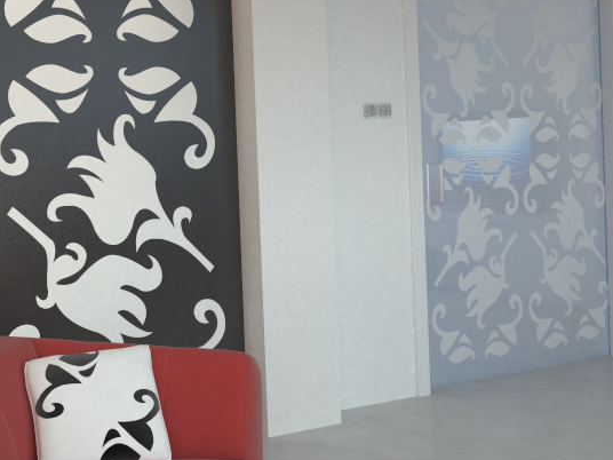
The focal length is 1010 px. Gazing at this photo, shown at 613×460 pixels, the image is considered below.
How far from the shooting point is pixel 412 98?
528 cm

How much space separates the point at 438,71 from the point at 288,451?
2221 mm

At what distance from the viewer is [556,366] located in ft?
19.7

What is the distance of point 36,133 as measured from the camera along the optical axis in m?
4.29

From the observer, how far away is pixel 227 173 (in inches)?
188

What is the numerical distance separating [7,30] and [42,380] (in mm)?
1773

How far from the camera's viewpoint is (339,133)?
5083mm

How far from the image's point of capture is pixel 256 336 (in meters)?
4.76

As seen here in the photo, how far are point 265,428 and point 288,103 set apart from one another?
1506 millimetres

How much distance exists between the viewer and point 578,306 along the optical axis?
6.12 metres

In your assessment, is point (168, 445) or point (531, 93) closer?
point (168, 445)

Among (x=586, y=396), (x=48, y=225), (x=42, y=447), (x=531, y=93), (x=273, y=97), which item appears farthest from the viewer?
(x=531, y=93)

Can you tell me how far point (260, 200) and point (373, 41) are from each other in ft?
3.68

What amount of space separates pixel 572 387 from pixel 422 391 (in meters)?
0.81

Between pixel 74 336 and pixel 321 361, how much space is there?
118 centimetres

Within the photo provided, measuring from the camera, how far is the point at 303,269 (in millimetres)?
4785

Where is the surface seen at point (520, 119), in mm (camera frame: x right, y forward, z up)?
(1221, 5824, 632)

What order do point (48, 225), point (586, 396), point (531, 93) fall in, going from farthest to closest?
1. point (531, 93)
2. point (586, 396)
3. point (48, 225)

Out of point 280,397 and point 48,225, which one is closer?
point 48,225

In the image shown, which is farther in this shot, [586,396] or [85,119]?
[586,396]

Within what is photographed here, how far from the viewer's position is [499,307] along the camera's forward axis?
5.80 m

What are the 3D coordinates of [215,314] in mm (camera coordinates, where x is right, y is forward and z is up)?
(-428, 4781, -393)

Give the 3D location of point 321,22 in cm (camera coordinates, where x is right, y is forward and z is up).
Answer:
(7, 477, 98)
